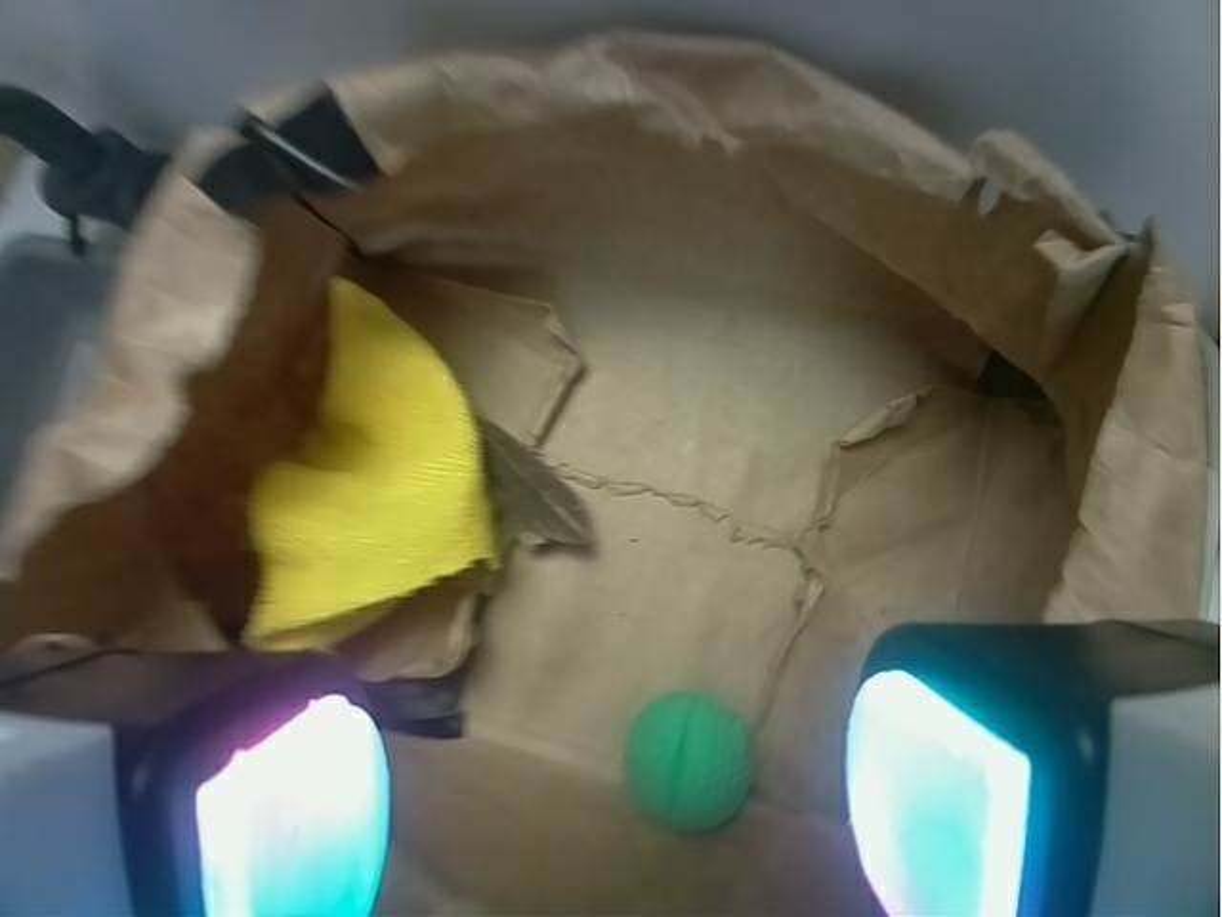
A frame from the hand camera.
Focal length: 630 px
Operator: Not the length, the width: how wide is the green ball at (692,761)? Tell me briefly.
Robot: Just about 3.8cm.
Operator: How far from the camera would you say the green ball at (692,761) is? Answer in a sentence.
Robot: Its depth is about 18.0cm.
